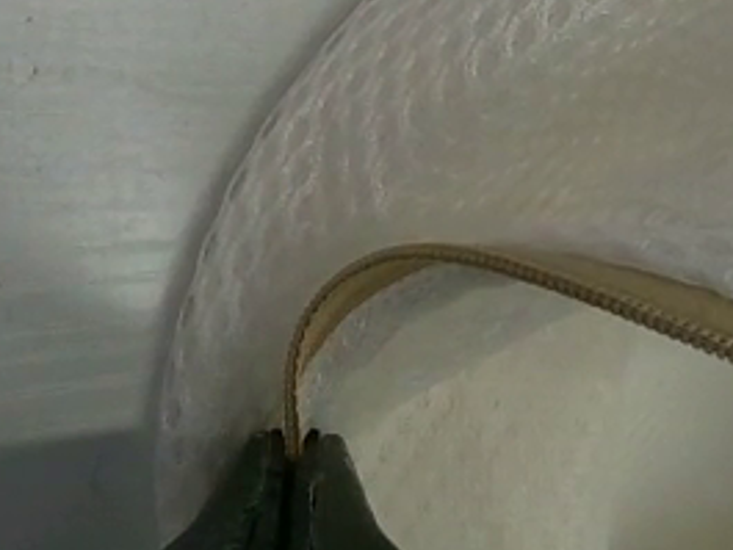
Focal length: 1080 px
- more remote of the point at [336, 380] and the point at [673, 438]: The point at [673, 438].
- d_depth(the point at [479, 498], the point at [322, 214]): 1 in.
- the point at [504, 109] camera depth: 6 in.
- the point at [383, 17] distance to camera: 6 in.
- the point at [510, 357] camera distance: 6 in.
